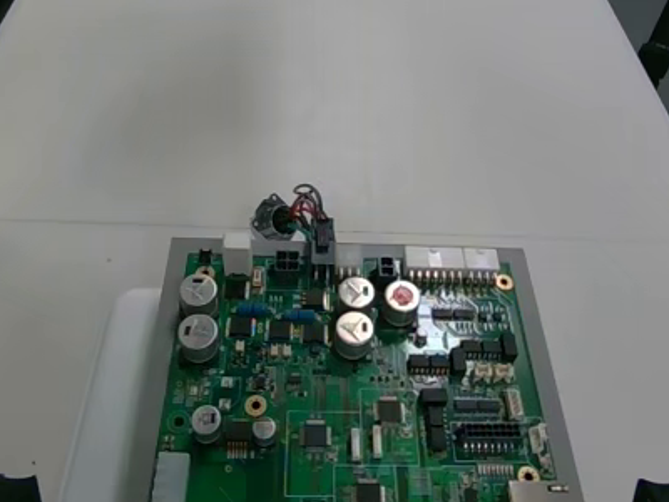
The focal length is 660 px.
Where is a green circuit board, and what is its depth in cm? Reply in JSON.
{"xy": [412, 439], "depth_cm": 28.7}
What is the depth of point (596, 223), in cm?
57.5
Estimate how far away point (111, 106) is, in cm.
62.8
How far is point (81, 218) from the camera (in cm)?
53.2
